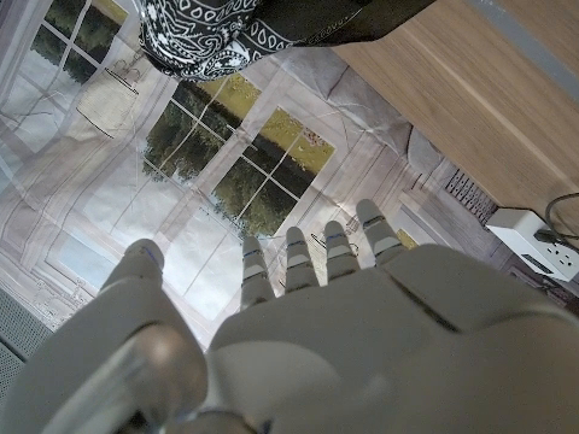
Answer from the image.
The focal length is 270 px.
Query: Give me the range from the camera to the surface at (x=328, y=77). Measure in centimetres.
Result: 56.8
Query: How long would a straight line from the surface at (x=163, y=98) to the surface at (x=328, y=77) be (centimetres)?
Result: 35.0
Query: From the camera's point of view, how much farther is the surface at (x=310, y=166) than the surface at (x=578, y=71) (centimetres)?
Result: 24.4
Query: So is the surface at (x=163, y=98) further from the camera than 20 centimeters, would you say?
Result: Yes
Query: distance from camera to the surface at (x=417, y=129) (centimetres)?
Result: 57.8
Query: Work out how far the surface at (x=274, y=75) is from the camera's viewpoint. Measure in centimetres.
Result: 56.4
